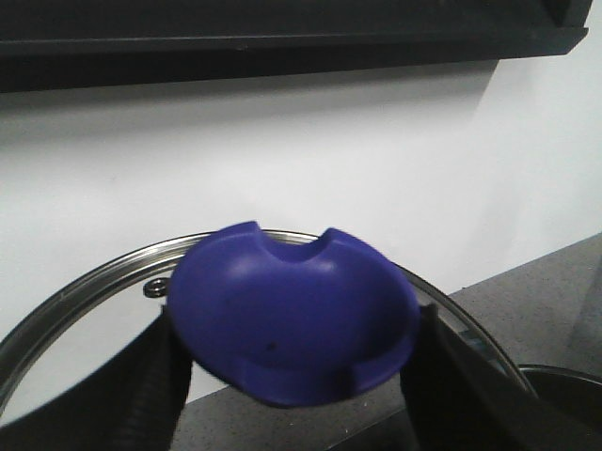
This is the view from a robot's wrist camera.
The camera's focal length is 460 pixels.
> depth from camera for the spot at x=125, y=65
That's 22.0 centimetres.
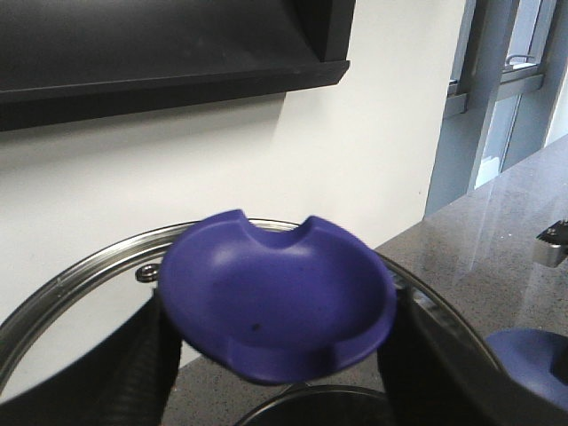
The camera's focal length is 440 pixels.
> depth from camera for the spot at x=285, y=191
That's 51.4 centimetres.
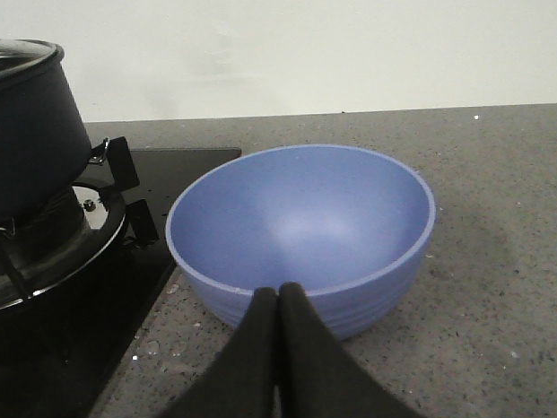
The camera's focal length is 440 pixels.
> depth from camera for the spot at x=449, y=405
That's 21.6 centimetres.
